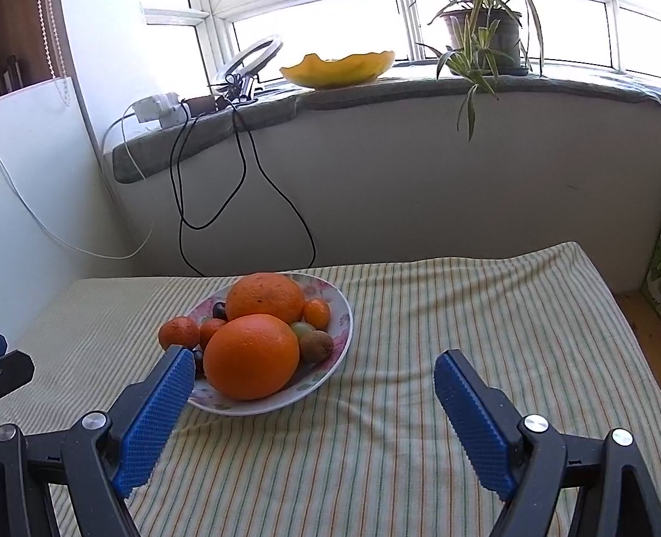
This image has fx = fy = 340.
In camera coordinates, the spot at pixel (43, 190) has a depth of 46 cm.
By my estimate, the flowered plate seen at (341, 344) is 27 cm from the camera.
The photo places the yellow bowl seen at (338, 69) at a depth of 45 cm.
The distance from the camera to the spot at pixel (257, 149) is 53 cm.
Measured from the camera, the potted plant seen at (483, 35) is 32 cm away.
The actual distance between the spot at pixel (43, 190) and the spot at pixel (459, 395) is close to 69 cm.
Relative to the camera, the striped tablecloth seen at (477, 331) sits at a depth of 29 cm.
